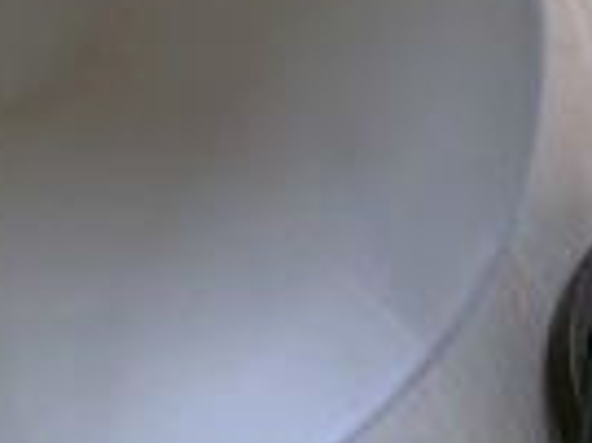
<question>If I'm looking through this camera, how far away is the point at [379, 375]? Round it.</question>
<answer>Depth: 5 inches.</answer>
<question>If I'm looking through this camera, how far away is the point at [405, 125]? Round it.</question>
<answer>Depth: 4 inches.</answer>
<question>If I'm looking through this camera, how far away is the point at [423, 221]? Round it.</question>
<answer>Depth: 5 inches.</answer>
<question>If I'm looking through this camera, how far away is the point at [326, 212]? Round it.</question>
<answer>Depth: 5 inches.</answer>
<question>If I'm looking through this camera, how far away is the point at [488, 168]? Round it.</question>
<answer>Depth: 4 inches.</answer>
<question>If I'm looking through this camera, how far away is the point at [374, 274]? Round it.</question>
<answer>Depth: 5 inches.</answer>
